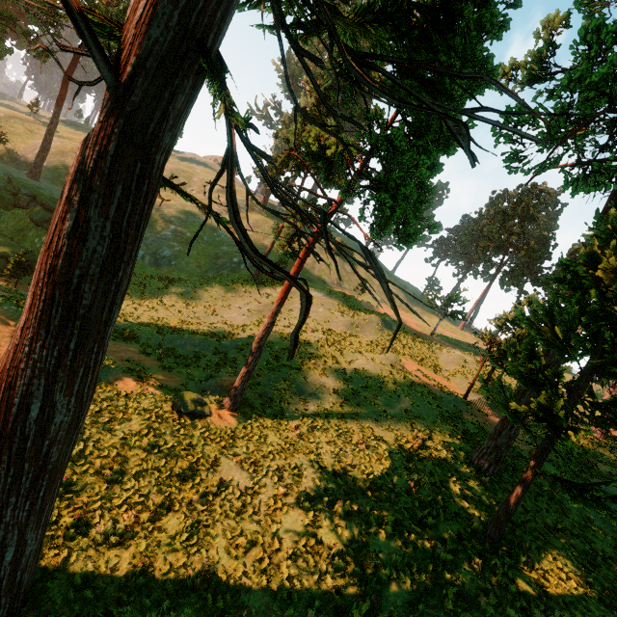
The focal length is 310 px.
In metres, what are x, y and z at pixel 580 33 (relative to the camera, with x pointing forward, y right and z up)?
(11.63, 10.27, 10.38)

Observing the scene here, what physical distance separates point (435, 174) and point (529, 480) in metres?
13.3

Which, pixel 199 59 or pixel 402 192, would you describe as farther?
pixel 402 192

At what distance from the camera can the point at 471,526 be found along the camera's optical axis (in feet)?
36.7

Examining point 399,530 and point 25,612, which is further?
point 399,530

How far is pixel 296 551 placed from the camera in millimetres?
9297

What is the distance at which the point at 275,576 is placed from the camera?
8.63 m

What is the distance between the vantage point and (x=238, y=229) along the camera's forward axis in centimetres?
405

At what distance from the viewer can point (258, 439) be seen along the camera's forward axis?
14.3m

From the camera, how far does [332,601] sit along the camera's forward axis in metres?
8.26

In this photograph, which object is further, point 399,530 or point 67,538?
point 399,530

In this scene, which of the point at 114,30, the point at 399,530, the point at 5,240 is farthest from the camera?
the point at 5,240

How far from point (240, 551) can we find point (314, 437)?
21.1 ft

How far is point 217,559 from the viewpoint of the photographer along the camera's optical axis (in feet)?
29.2

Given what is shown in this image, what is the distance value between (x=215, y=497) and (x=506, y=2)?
75.6 feet

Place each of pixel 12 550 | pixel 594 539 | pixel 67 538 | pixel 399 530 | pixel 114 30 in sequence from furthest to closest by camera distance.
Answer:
pixel 594 539
pixel 399 530
pixel 67 538
pixel 12 550
pixel 114 30

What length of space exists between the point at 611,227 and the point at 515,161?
17.6 ft

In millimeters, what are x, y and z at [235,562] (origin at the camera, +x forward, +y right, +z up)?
(8914, -2103, -7340)

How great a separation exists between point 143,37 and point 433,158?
12742mm

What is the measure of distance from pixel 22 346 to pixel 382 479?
12.4 m

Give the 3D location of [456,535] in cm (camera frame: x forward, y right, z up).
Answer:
(1062, 510, -782)

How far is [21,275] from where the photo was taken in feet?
91.6

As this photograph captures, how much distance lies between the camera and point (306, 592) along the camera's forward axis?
27.6 ft
